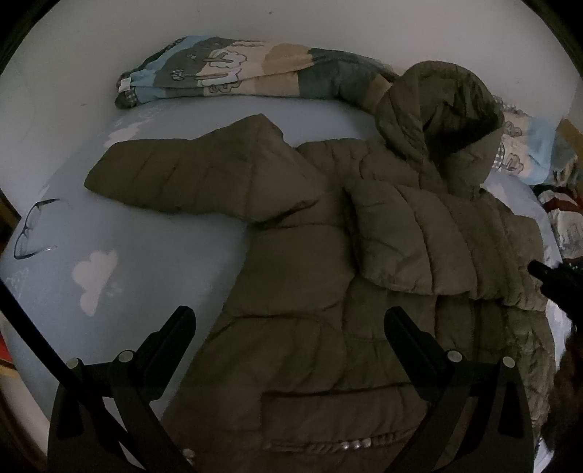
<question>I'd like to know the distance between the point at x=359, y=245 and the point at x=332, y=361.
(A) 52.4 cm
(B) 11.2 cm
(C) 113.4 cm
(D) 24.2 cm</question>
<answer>(B)</answer>
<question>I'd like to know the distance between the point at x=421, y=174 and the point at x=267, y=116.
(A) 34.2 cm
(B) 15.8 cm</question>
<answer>(A)</answer>
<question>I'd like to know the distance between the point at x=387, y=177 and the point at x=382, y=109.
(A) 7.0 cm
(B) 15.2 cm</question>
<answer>(B)</answer>
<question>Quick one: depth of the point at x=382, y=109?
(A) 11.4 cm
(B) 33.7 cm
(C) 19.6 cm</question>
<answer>(B)</answer>
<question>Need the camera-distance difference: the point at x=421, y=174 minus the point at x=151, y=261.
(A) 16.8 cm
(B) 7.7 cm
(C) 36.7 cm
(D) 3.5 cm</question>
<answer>(B)</answer>
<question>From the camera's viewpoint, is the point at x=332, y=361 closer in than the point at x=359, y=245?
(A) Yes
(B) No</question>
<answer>(A)</answer>
